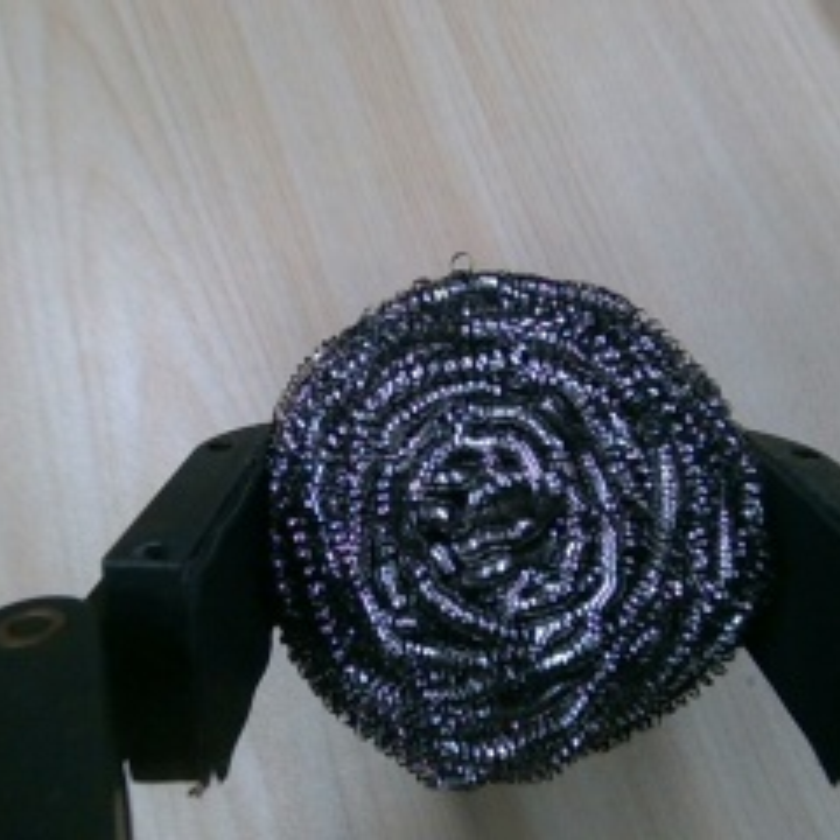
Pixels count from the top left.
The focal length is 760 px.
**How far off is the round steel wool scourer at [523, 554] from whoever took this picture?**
About 6.9 centimeters.

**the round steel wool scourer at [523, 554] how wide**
About 4.8 centimeters.

